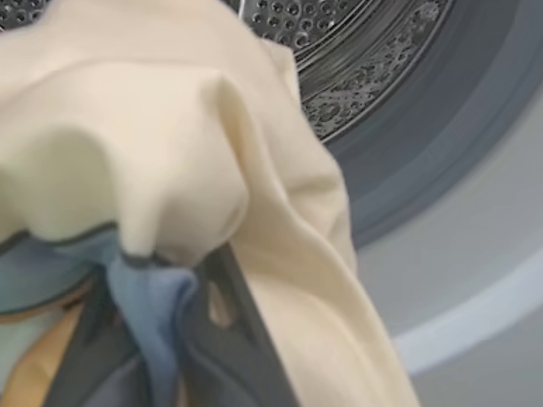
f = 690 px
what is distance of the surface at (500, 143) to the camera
33.8 centimeters.
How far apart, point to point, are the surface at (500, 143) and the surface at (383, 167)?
5.3 centimeters.
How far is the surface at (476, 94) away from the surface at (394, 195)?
6.1 centimeters.
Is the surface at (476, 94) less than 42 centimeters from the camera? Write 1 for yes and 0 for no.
1
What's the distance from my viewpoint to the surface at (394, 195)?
35.2 centimeters.
